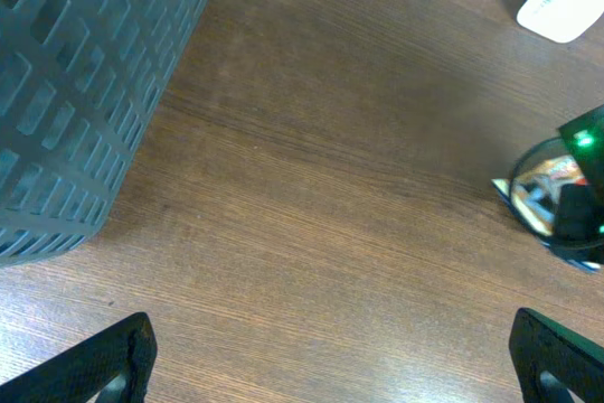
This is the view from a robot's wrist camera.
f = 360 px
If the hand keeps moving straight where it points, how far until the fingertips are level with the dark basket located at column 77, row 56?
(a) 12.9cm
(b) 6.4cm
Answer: a
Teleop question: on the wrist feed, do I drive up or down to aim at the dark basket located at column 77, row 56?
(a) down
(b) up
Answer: b
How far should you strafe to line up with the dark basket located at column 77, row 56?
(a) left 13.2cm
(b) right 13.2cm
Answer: a
